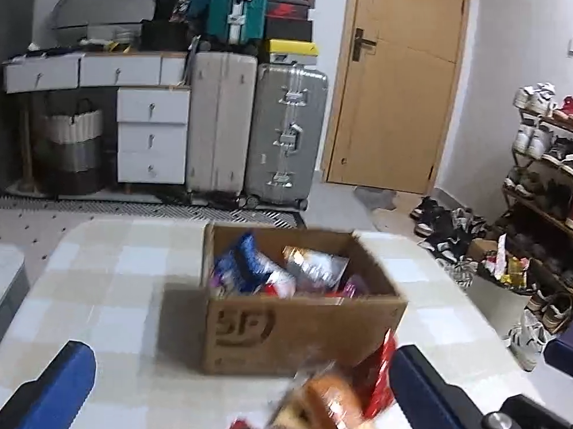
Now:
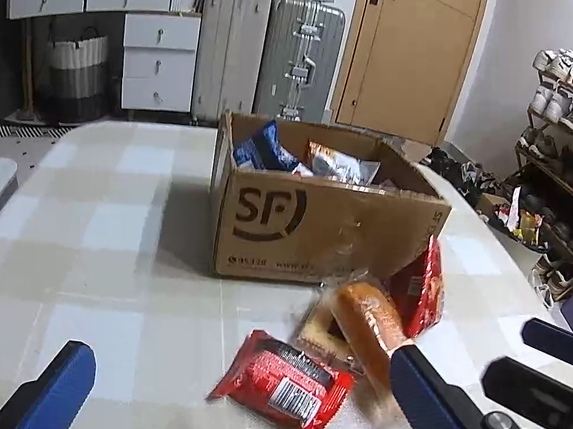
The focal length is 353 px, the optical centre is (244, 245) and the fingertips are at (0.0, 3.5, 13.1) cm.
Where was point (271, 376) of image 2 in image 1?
out of view
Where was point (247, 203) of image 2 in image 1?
[226, 321]
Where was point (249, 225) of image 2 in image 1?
[229, 336]
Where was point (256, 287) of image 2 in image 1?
[239, 380]
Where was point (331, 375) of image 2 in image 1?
out of view
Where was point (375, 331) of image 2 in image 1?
[335, 417]
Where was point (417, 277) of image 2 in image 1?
[374, 369]
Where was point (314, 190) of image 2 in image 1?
[280, 307]
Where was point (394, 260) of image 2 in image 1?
[359, 350]
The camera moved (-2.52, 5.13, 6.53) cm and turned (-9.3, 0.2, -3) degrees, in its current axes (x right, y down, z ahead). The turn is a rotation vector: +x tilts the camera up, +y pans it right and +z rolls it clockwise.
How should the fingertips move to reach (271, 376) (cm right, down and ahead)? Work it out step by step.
In image 1: out of view, so can't triangulate
Depth ≈ 23.6 cm
Right of the camera ≈ 1.9 cm
Down from the camera ≈ 9.3 cm
From the fingertips = (right, down, depth) - fingertips = (1.9, 9.3, 23.6) - (0.0, 3.5, 13.1) = (1.9, 5.8, 10.5) cm
Between the fingers? no
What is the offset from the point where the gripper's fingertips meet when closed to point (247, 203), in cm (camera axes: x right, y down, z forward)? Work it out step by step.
In image 1: (226, 321)
Lens distortion: small
Without the rotation = (226, 321) rotated by (9.3, -0.2, 3) degrees = (223, 262)
Parallax in y = 262 - 203 = 59 px
Pixels from centre = 262 - 245 = 17 px
Depth = (focal length * move down - pixels from centre * move ahead) / parallax = (353 * 5.13 - 17 * 6.53) / 59 = (1810.89 - 111.01) / 59 = 1699.88 / 59 = 28.8 cm
Right of the camera = (x - centre x) * depth / focal length = (247 - 244) * 28.8 / 353 = 0.2 cm
Down from the camera = (y - centre y) * depth / focal length = (203 - 245) * 28.8 / 353 = -3.4 cm
From the fingertips = (right, down, depth) - fingertips = (0.2, -3.4, 28.8) - (0.0, 3.5, 13.1) = (0.2, -6.9, 15.7) cm
Between the fingers? no
